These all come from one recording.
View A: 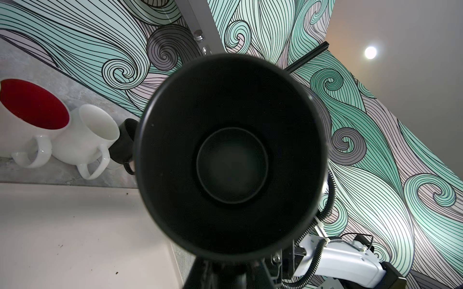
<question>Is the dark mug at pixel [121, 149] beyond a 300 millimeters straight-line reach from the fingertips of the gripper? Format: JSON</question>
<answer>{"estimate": true}</answer>
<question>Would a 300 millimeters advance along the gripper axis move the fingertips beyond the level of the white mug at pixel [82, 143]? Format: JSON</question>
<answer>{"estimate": true}</answer>
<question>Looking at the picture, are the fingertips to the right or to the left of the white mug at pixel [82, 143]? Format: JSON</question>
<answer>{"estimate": "right"}</answer>
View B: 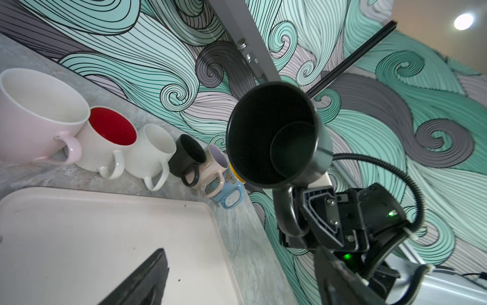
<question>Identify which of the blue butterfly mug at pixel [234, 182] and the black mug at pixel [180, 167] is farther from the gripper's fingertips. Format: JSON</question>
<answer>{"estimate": "blue butterfly mug"}</answer>
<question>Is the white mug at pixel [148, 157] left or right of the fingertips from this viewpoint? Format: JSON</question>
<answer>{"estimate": "left"}</answer>
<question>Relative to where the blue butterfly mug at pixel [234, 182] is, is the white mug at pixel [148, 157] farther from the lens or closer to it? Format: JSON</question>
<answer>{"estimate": "closer"}</answer>
